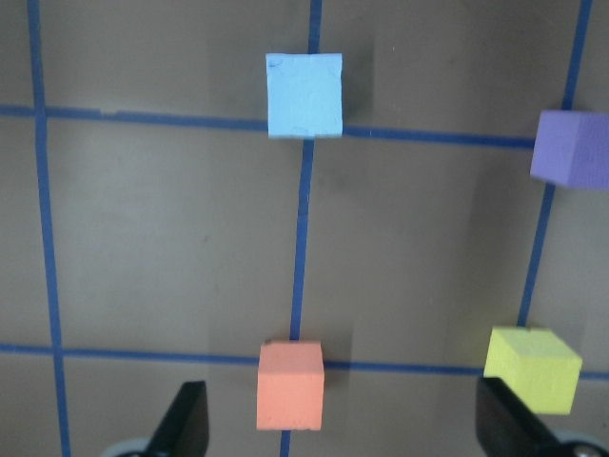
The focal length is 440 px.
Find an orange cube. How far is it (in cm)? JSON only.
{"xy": [290, 368], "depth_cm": 40.9}
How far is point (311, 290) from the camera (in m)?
0.448
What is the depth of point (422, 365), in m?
0.472
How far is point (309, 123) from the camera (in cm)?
34.8
